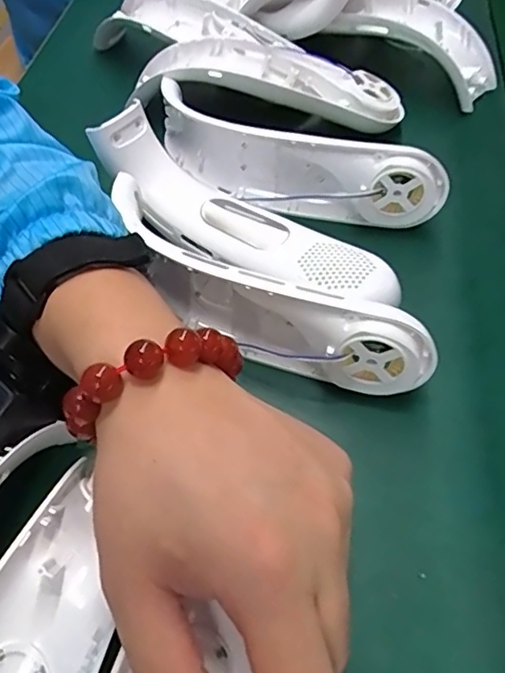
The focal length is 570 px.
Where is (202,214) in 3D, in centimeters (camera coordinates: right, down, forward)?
(-3.1, -7.6, 34.5)

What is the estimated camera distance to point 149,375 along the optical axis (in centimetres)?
19.8

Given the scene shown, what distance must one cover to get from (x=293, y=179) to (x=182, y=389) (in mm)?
202

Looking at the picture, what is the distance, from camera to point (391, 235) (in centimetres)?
36.3

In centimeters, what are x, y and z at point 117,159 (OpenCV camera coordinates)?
(-8.2, -10.7, 33.2)

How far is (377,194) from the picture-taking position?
0.339 metres

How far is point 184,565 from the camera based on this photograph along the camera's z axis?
0.559ft

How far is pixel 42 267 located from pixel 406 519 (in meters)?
0.196

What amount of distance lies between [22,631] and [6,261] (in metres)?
0.147

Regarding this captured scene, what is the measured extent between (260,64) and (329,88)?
0.187 ft

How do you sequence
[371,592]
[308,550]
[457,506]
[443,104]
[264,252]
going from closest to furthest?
[308,550], [371,592], [457,506], [264,252], [443,104]

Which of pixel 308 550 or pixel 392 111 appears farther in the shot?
pixel 392 111

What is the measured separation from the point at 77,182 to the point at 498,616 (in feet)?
0.853

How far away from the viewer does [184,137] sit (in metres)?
0.386

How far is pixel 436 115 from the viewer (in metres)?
0.452

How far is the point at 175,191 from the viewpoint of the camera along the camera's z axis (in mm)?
351

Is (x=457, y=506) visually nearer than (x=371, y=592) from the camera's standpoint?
No

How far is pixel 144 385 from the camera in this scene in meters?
0.199

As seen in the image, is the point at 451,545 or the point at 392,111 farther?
the point at 392,111

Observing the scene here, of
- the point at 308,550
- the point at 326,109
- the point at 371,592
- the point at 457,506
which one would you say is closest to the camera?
the point at 308,550

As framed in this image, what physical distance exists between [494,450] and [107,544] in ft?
0.614

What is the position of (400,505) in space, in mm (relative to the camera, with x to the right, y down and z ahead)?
(67, 77, 270)

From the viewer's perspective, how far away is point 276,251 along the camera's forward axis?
0.324m
